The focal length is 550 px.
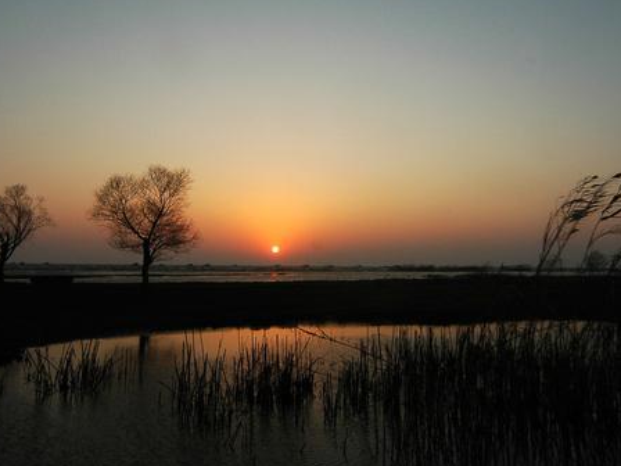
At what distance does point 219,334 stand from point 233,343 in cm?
307

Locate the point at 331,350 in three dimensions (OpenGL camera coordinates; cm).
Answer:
(67, -357, -1699)

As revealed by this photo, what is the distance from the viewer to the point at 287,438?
9.10m

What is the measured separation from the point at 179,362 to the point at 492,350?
10.3 m

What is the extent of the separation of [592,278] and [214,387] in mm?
7129

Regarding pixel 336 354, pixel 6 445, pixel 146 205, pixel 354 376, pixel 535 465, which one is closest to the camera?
pixel 535 465

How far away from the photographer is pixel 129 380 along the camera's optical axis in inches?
531

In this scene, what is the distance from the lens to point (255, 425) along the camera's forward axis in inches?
389

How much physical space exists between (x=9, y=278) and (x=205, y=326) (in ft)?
173

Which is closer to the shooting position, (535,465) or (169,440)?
(535,465)

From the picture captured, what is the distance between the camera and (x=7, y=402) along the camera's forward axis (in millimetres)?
11548

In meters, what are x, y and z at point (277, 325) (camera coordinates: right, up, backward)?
(-1.56, -4.48, -27.20)

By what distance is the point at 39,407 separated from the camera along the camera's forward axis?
440 inches

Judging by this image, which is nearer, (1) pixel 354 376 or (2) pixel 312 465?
(2) pixel 312 465

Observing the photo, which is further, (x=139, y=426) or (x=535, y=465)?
(x=139, y=426)

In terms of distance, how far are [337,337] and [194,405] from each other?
1160 centimetres

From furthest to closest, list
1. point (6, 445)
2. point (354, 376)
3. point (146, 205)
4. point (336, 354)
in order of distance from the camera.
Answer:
point (146, 205) → point (336, 354) → point (354, 376) → point (6, 445)

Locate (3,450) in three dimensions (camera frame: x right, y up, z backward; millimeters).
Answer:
(-4594, -3253, -8656)

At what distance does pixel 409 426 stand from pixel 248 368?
4.01m

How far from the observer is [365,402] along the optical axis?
1046 centimetres

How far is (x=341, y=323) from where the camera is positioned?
27581 millimetres

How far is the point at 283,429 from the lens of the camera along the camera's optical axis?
31.5ft

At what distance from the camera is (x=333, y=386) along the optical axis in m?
12.3
